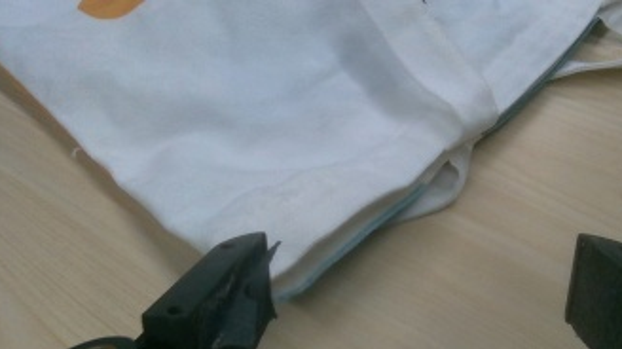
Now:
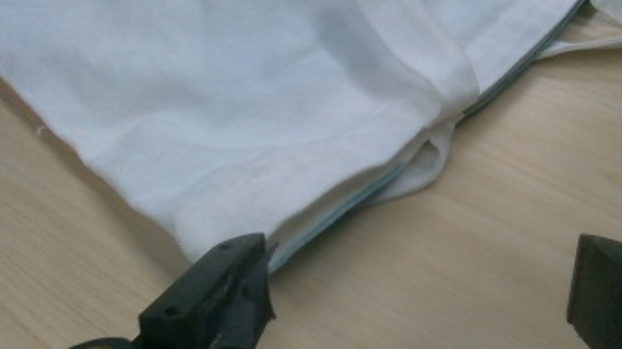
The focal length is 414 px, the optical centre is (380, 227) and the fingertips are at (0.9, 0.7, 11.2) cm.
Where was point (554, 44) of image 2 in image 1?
[568, 64]
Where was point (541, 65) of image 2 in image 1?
[556, 85]
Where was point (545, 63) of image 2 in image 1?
[559, 83]
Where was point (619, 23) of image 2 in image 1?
out of view
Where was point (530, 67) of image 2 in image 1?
[544, 87]
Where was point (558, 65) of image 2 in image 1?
[572, 84]
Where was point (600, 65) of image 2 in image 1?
[614, 84]
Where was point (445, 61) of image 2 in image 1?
[464, 85]
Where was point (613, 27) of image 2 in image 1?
out of view
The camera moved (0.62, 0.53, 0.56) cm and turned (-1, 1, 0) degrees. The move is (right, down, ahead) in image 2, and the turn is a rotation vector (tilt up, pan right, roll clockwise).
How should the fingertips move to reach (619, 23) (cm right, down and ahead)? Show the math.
In image 1: out of view, so can't triangulate
Depth ≈ 27.0 cm
Right of the camera ≈ 15.8 cm
Down from the camera ≈ -13.4 cm
From the fingertips = (right, down, depth) − fingertips = (15.8, -13.4, 27.0) − (0.9, 0.7, 11.2) = (14.9, -14.1, 15.8) cm
Between the fingers? no
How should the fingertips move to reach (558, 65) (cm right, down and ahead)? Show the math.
In image 1: (572, 84)
Lens distortion: small
With the camera's turn undone = (572, 84) rotated by (1, -1, 0) degrees = (564, 77)
Parallax in y = 77 − 65 = 12 px
Pixels from centre = 77 − 227 = -150 px
Depth = (focal length × move down − pixels from centre × move ahead) / parallax = (414 × 0.53 − (-150) × 0.56) / 12 = (219.42 − (-84)) / 12 = 303.42 / 12 = 25.3 cm
Right of the camera = (x − centre x) × depth / focal length = (558 − 380) × 25.3 / 414 = 10.9 cm
Down from the camera = (y − centre y) × depth / focal length = (65 − 227) × 25.3 / 414 = -9.9 cm
From the fingertips = (right, down, depth) − fingertips = (10.9, -9.9, 25.3) − (0.9, 0.7, 11.2) = (10.0, -10.6, 14.1) cm
Between the fingers? no
